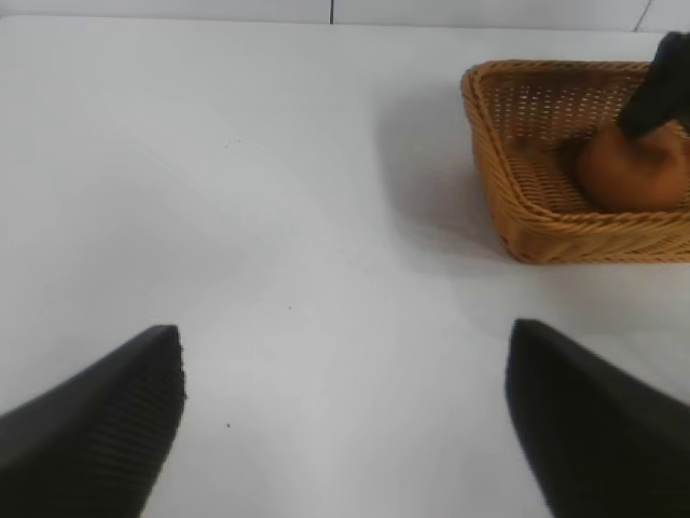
distance from the spot at pixel (496,344) to the spot at pixel (555,53) (inches)? Round it. about 17 inches
Give me the depth of the spot at pixel (385,189). In inches, please. Round it. about 20 inches
i need the depth for the spot at pixel (215,22)
In inches, please. Round it. about 26 inches
How far is the spot at pixel (653,309) from me, looking through this camera (inches)? Round it. about 18 inches
Could you check which is nearer to the camera, the spot at pixel (358,462) or the spot at pixel (287,225)? the spot at pixel (358,462)
please estimate depth for the spot at pixel (496,344)
In inches, please. Round it. about 16 inches
Estimate the camera's range to the spot at pixel (555,53). In inches, please. Round it. about 26 inches
